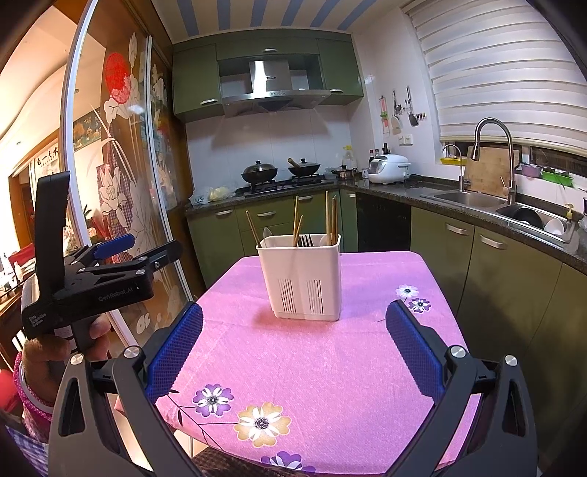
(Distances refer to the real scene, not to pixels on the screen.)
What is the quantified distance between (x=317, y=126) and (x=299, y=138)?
255 mm

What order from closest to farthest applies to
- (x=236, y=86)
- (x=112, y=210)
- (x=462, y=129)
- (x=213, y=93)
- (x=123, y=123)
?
(x=112, y=210)
(x=123, y=123)
(x=462, y=129)
(x=213, y=93)
(x=236, y=86)

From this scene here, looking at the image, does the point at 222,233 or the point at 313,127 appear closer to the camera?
the point at 222,233

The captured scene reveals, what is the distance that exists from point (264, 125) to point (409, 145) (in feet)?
4.567

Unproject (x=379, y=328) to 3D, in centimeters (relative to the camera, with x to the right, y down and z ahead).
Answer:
(16.0, 15.6, 36.7)

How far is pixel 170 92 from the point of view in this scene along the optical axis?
1.469m

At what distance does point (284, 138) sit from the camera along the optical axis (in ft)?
6.999

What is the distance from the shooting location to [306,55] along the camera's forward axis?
156.9 centimetres

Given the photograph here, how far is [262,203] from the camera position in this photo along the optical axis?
5.690ft

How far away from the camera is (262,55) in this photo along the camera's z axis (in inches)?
58.71

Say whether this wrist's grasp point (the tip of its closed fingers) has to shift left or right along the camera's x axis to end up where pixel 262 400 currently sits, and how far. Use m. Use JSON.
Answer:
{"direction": "left", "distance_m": 0.043}

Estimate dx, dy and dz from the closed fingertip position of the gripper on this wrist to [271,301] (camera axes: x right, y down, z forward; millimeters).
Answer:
(-40, 80, 304)

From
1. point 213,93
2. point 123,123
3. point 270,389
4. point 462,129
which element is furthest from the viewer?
point 213,93

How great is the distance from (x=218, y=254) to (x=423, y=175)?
1761mm

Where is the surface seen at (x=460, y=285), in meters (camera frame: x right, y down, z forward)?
(0.720, 0.184, 0.757)

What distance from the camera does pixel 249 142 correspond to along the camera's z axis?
6.781 ft

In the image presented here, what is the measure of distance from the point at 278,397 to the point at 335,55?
8.032ft

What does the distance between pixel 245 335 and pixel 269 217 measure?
1.431m

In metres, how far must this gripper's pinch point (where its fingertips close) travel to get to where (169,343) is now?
0.073

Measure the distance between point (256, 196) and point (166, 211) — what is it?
691 mm

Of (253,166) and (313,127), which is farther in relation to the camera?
(313,127)

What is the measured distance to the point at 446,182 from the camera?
4.170 ft

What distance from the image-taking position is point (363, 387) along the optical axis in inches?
10.20

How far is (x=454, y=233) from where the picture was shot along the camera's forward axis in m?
0.758

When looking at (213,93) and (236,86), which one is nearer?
(213,93)

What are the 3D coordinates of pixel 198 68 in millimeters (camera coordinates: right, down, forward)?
(-803, -1493, 1392)

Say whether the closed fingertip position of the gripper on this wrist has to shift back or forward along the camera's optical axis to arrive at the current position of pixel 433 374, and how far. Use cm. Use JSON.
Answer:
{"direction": "back", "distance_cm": 6.6}
